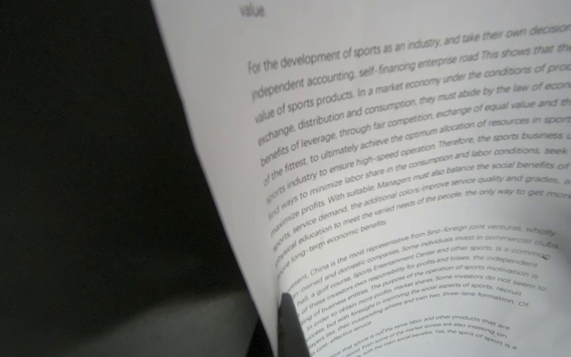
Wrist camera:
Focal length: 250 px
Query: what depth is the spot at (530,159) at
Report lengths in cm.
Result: Roughly 10.2 centimeters.
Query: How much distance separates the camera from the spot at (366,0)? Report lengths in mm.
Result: Roughly 70 millimeters.
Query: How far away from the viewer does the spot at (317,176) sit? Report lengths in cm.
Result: Roughly 9.0 centimeters.
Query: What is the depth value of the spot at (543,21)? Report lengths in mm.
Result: Roughly 79 millimeters.
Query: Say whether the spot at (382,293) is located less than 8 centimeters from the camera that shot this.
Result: No.
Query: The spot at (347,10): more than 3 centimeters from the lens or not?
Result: Yes.
